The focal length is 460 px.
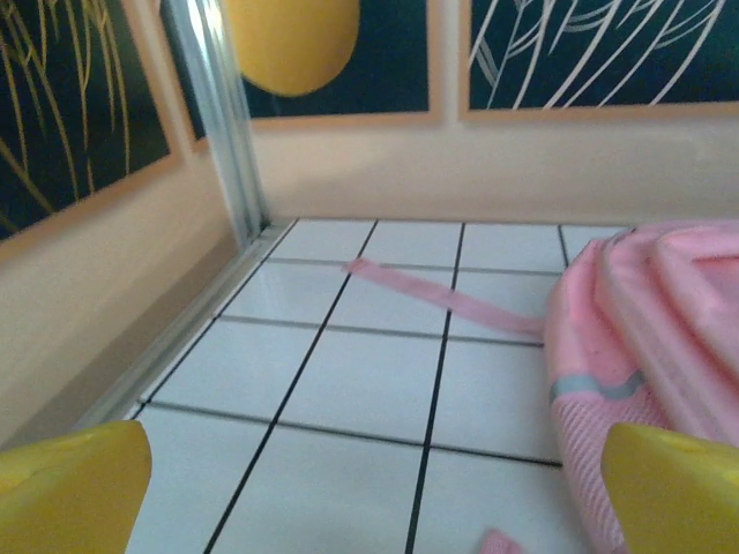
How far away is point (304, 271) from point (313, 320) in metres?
0.082

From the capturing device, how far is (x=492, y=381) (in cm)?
30.8

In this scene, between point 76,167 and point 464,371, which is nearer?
point 464,371

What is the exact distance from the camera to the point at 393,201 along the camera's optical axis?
0.558m

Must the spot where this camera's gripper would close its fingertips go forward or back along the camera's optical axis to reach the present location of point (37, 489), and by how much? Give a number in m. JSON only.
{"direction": "back", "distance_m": 0.028}

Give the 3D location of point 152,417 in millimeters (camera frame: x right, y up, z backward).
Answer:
(-146, -94, -310)

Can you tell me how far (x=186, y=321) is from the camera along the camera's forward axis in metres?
0.408

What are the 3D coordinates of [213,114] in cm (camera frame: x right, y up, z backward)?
(-17.6, 18.8, -51.8)

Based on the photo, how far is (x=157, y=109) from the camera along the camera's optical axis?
0.449m

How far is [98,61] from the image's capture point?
380mm

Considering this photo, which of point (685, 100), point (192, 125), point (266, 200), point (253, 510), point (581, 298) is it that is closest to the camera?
point (253, 510)

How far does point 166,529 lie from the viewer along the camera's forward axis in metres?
0.241

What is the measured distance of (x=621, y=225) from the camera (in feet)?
1.571

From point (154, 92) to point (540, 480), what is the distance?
0.464 m

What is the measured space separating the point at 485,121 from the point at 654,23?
0.544 feet

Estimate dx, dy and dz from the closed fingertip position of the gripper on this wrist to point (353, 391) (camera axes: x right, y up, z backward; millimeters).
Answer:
(-11, -43, -219)

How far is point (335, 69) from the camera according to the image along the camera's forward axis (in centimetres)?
49.6

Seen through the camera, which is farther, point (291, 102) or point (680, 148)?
point (291, 102)

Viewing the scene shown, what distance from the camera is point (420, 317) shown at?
0.375m

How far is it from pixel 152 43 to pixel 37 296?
0.867 ft

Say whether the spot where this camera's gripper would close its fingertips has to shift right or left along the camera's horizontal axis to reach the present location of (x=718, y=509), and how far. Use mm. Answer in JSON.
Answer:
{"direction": "right", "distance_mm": 49}

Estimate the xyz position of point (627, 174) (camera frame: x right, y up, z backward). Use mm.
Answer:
(273, 110, -476)

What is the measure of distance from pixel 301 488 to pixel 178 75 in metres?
0.428

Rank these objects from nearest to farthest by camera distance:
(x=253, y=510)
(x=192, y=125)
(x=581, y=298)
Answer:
(x=253, y=510) → (x=581, y=298) → (x=192, y=125)

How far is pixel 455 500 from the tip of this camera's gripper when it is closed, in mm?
174

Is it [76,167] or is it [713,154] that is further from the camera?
[713,154]

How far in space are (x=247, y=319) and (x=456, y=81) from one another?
0.320 metres
